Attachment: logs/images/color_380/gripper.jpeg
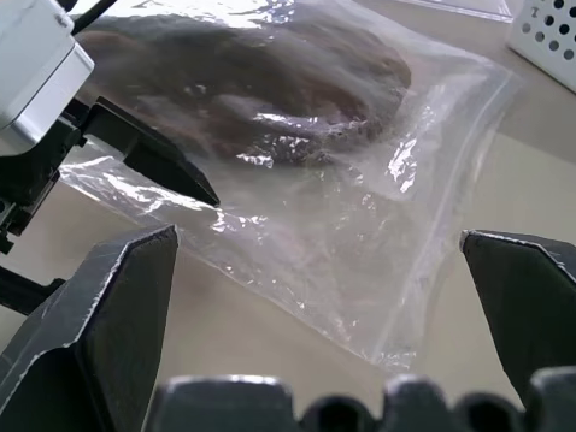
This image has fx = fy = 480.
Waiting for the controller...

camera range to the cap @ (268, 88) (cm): 29.6
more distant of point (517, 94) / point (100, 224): point (517, 94)
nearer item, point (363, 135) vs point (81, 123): point (81, 123)
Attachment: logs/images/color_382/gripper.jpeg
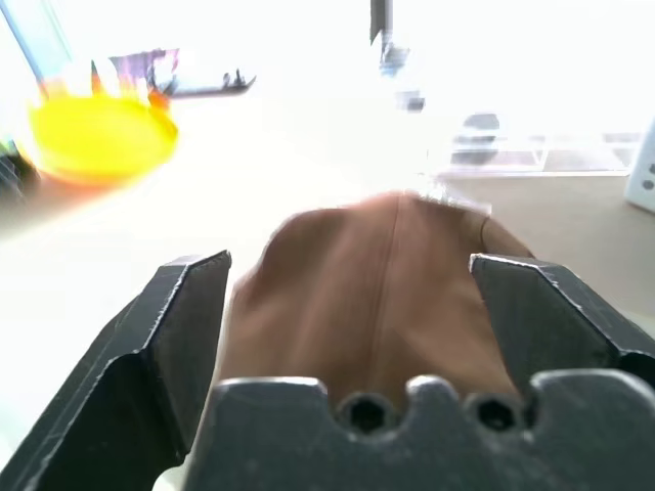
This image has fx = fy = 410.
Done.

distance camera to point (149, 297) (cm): 6.9
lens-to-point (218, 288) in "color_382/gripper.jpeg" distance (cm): 9.2
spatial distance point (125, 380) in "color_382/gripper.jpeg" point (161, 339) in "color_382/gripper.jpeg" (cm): 0.7
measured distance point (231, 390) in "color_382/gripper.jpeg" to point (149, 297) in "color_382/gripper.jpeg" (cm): 2.7
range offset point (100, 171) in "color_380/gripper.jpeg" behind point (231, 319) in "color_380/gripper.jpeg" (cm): 4.1
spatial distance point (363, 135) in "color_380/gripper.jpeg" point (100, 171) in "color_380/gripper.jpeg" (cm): 15.0
